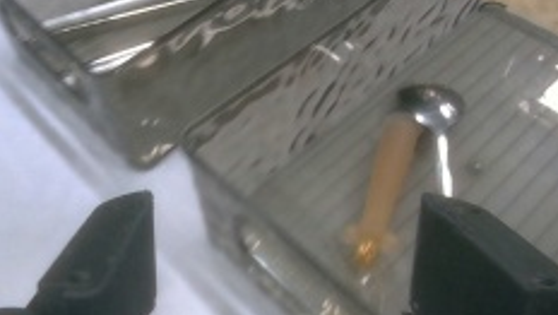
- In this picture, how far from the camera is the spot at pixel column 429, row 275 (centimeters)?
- 10.1 cm
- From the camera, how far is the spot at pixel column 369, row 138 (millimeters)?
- 303 mm
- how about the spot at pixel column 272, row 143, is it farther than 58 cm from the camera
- No
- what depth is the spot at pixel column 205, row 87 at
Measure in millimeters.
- 287 mm
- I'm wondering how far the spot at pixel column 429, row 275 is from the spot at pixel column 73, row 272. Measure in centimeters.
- 6.6 cm
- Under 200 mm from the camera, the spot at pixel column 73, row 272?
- Yes
